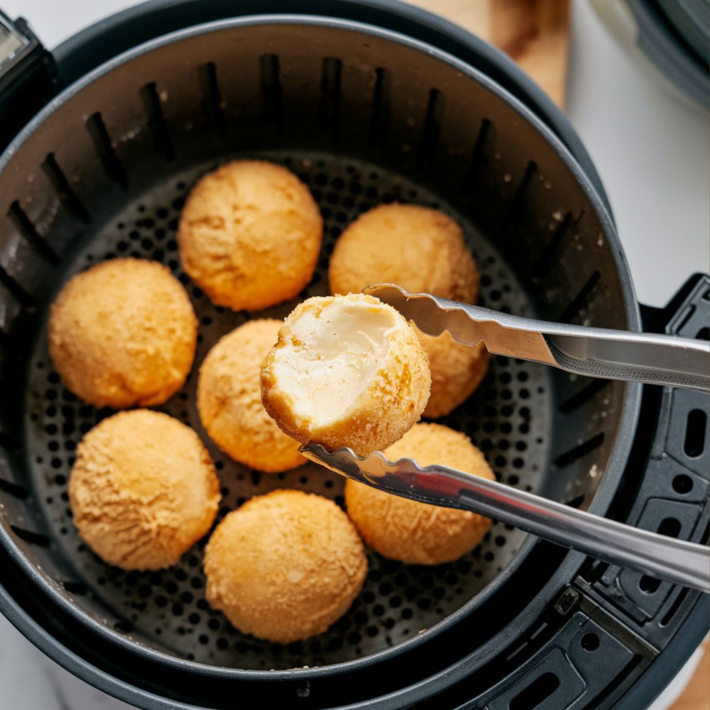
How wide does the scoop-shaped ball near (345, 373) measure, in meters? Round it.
I'd put it at 0.05m.
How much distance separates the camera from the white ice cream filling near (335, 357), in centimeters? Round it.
Maybe 38cm.
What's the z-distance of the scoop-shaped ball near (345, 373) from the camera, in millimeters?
I'd say 374mm.
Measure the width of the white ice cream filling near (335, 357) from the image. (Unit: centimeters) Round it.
Roughly 4cm.
